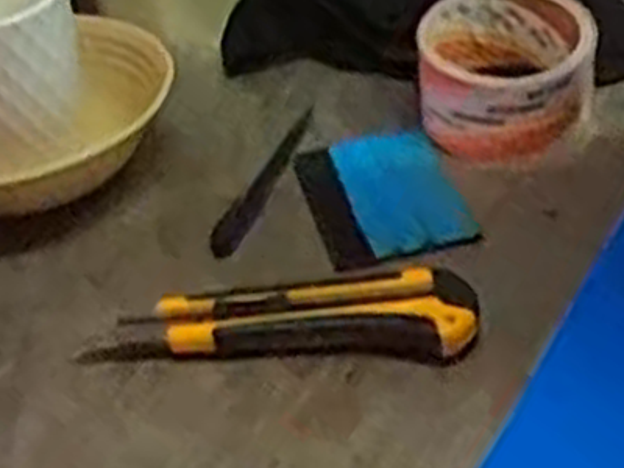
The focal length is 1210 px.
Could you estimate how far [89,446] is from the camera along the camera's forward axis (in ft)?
1.61

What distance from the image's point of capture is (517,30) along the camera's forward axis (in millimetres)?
654

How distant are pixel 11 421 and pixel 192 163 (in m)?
0.19

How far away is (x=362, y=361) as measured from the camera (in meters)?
0.51

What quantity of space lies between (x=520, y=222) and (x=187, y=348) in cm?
17.2

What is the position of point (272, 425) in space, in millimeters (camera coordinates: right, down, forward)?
(-16, 77, 490)

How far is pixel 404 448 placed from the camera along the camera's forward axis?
1.552 feet

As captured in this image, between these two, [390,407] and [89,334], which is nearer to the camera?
[390,407]

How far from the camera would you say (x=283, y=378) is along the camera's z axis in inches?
20.08

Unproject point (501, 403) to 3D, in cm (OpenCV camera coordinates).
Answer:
(7.6, 6.8, 49.4)

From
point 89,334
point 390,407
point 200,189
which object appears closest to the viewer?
point 390,407

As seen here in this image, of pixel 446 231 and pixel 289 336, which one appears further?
pixel 446 231

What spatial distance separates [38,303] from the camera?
1.873ft

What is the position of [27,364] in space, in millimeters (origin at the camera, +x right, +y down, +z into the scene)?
(-128, 59, 543)

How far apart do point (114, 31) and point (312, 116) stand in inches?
4.60

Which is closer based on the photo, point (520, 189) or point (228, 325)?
point (228, 325)

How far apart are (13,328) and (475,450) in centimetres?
22.0

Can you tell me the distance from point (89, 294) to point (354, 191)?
0.14 metres

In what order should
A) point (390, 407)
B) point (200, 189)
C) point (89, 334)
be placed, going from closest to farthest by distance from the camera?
point (390, 407) → point (89, 334) → point (200, 189)

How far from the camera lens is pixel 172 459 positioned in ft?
1.57

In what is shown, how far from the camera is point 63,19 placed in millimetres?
601

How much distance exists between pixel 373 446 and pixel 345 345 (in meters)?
0.05

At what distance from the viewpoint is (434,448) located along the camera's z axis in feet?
1.56
